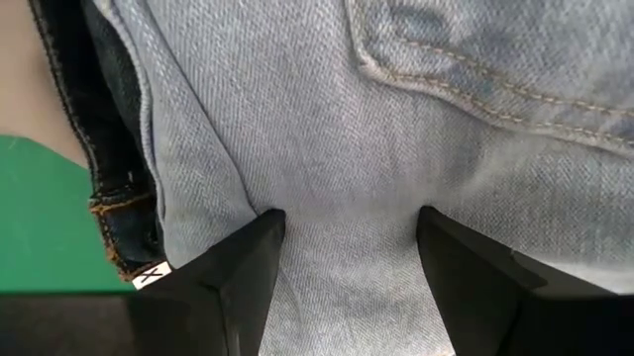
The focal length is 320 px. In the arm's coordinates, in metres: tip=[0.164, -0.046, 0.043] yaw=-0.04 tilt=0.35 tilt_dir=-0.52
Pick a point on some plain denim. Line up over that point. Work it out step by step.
Plain denim: at (346, 178)
Going straight down, the gripper lands at: (347, 231)
Offset right in the image ≈ -0.002 m
Offset up in the image ≈ 0.022 m
Image right, in the arm's axes = (cos(yaw), sin(yaw)) = (cos(-0.04), sin(-0.04)) = (0.999, -0.040)
Image up, in the arm's axes = (-sin(yaw), cos(yaw)) = (0.040, 0.999)
Move = offset right · image right + offset up · image up = -0.002 · (0.999, -0.040) + 0.022 · (0.040, 0.999) = (-0.001, 0.022) m
New position = tip + move = (0.164, -0.046) + (-0.001, 0.022) = (0.163, -0.024) m
Length of the move = √((-0.001)² + 0.022²) = 0.022 m
Lined up already (within 0.02 m)? 0.022 ≥ 0.02, so no
